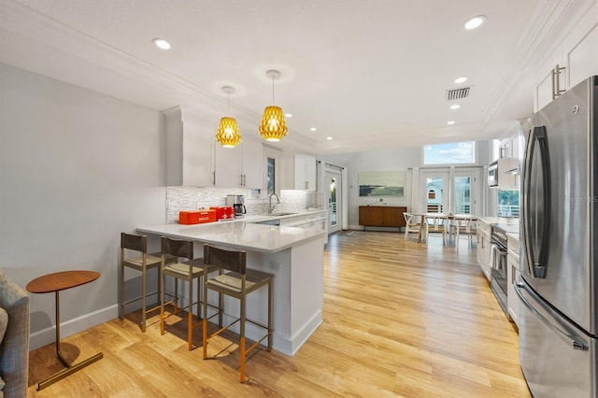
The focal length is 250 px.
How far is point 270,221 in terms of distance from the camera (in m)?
4.12

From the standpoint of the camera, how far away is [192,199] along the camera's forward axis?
3537 millimetres

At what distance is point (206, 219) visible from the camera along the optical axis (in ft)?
11.0

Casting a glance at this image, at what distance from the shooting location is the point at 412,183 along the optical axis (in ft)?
29.1

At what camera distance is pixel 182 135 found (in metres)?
3.00

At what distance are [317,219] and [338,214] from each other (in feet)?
10.8

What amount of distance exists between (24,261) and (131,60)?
1901mm

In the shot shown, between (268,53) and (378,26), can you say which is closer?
(378,26)

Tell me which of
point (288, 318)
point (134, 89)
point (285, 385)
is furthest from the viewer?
point (134, 89)

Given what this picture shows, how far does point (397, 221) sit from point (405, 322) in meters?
6.55

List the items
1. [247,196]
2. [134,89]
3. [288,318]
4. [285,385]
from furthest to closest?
[247,196]
[134,89]
[288,318]
[285,385]

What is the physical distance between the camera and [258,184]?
4.31 m

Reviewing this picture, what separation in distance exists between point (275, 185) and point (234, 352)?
11.4 ft

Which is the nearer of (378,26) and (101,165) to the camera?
(378,26)

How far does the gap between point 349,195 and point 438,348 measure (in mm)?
7725

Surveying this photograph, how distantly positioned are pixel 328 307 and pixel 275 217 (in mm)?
1907

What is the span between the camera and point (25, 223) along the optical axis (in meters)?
2.06

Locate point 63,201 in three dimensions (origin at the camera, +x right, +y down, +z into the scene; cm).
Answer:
(-212, 2, 226)

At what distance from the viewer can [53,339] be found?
2176 millimetres

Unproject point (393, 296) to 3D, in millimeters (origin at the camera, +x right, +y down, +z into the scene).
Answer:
(1199, 1234, 3184)

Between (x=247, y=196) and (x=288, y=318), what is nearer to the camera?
(x=288, y=318)

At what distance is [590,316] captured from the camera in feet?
3.66

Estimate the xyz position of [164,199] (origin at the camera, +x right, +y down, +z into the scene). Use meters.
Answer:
(-1.66, 0.01, 3.12)
